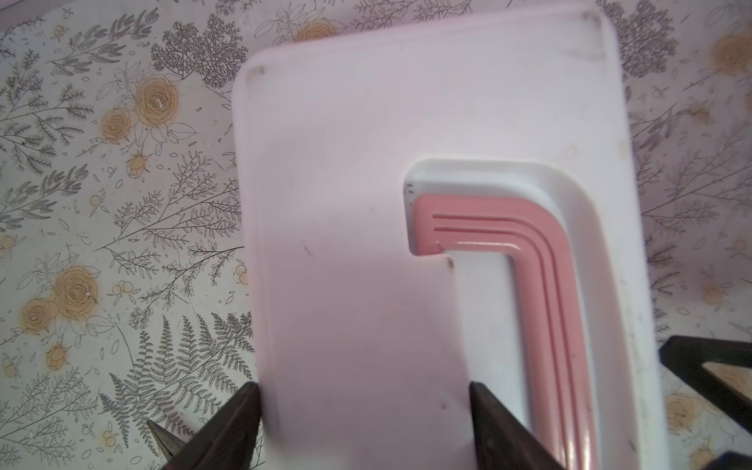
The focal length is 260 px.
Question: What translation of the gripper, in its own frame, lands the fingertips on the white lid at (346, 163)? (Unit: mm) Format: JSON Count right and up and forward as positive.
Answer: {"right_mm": -6, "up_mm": 70, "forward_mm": 35}

